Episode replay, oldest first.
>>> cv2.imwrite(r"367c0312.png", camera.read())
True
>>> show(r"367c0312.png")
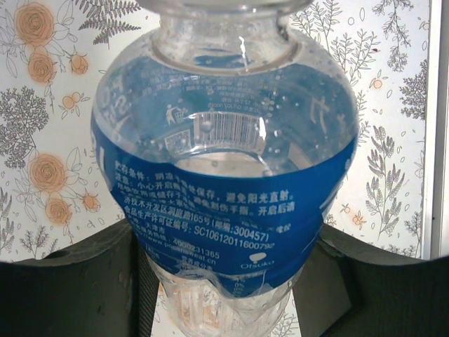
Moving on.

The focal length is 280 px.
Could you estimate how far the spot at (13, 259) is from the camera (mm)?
302

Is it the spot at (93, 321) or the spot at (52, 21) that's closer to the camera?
spot at (93, 321)

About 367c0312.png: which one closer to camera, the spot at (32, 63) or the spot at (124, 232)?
spot at (124, 232)

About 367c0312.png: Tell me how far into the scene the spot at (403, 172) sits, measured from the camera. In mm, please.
265

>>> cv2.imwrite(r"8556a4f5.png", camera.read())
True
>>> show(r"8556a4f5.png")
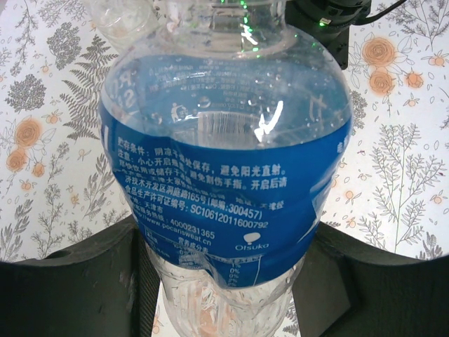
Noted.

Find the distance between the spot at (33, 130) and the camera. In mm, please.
386

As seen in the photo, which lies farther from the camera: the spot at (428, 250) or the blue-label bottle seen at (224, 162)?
spot at (428, 250)

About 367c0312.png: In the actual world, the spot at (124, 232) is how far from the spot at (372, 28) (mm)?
276

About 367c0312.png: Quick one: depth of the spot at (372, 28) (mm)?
249

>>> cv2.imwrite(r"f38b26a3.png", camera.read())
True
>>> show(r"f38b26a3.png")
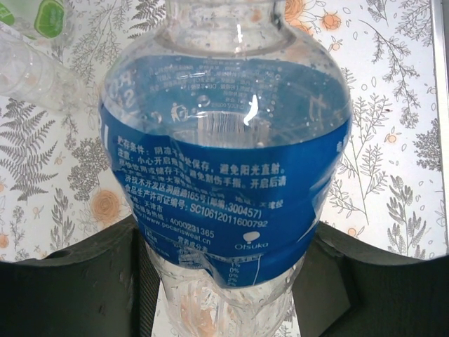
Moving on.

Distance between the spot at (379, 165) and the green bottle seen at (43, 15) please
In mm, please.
417

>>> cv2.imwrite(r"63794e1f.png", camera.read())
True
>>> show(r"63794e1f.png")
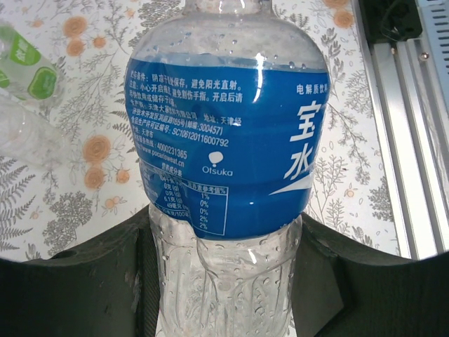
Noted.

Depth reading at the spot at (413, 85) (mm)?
358

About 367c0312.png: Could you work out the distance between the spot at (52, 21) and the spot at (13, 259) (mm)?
256

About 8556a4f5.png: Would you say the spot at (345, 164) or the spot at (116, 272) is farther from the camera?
spot at (345, 164)

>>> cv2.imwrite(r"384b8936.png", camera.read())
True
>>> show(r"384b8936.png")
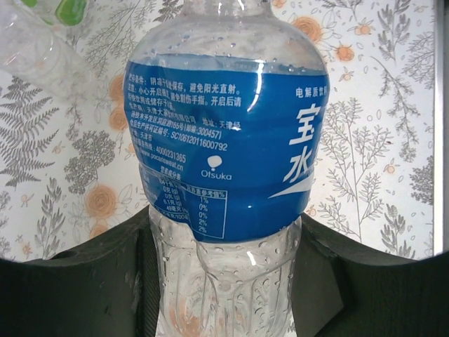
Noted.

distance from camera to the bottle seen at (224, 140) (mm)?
63

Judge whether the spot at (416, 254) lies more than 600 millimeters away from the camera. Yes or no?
no

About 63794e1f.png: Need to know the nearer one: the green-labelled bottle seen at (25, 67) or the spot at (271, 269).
spot at (271, 269)

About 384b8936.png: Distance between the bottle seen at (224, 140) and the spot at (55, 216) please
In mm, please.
353

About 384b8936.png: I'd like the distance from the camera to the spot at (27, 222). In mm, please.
343

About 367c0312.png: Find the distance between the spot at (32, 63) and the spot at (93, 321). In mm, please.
292

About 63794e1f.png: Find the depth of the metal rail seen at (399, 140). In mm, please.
341

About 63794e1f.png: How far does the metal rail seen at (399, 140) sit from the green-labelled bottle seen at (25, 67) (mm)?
473

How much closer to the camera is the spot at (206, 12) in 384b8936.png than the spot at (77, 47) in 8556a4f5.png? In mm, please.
332

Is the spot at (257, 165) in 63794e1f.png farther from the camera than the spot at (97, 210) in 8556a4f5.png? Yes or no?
no

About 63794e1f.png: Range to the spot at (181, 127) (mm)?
67

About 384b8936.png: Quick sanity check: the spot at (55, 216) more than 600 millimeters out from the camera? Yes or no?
no

